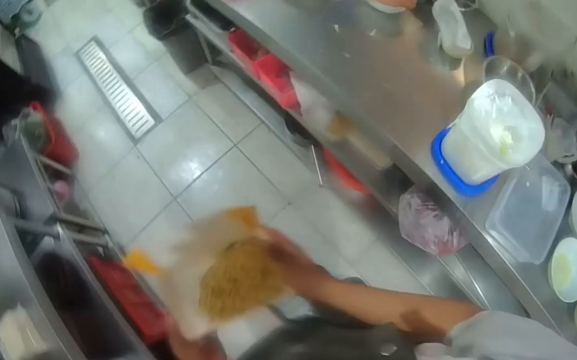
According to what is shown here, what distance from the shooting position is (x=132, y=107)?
1859 mm

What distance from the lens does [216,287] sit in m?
0.542

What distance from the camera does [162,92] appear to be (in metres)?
1.833

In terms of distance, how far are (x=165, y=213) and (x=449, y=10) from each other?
1602mm

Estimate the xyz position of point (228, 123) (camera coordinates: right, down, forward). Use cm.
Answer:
(-31.9, -30.2, 174.5)

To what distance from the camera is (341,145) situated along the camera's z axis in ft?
3.488

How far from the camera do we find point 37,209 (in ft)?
3.519

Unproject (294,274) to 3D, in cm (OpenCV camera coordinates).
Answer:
(0.9, 14.6, 49.9)

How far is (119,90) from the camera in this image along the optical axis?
1.915 m

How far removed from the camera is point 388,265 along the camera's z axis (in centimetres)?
140.6

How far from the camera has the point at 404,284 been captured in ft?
4.348

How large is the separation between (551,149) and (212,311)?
85.2 cm

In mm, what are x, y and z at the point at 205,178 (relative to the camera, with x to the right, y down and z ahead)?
(-431, -10, 1708)

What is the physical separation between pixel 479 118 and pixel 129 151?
176.7cm

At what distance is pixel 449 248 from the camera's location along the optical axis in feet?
2.976
